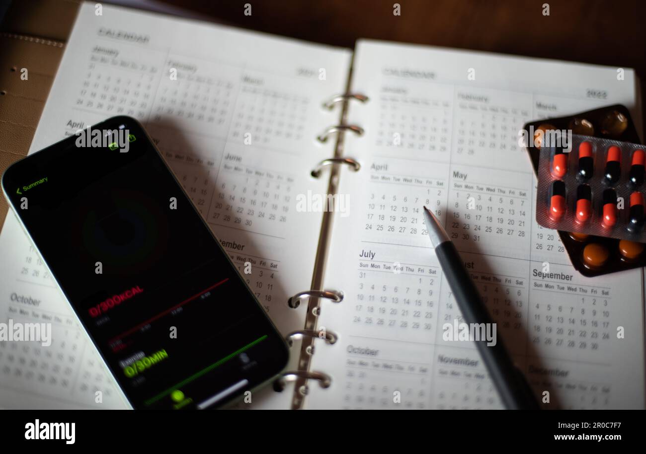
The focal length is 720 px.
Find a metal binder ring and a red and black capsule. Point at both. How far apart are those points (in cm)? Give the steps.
Metal binder ring: at (301, 374), depth ≈ 32.5 cm
Red and black capsule: at (557, 200), depth ≈ 34.6 cm
Gap across the image ≈ 14.6 cm
Depth gap = 34.6 − 32.5 = 2.1 cm
Total distance = √(gap across the image² + depth gap²) = √(14.6² + 2.1²) = 14.8 cm
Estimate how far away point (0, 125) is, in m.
0.366
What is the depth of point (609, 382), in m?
0.322
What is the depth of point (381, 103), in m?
0.378
